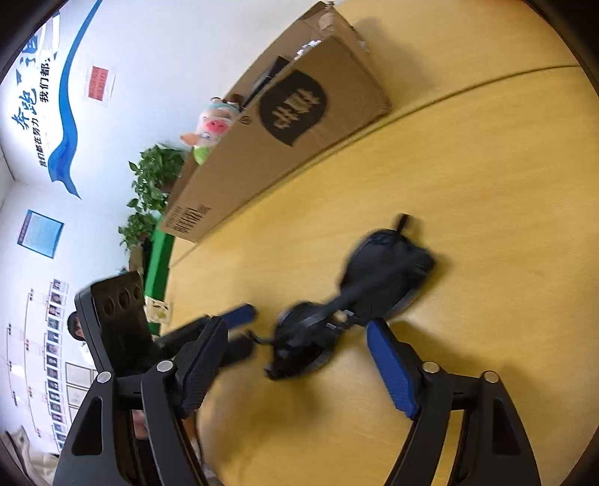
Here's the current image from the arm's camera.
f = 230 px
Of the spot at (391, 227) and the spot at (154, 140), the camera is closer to the spot at (391, 227).
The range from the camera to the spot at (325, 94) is 15.2 cm.
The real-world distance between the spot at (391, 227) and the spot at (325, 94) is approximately 12.1 cm.
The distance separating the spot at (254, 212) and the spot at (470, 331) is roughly 27.1 cm.
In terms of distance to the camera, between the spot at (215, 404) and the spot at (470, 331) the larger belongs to the spot at (215, 404).
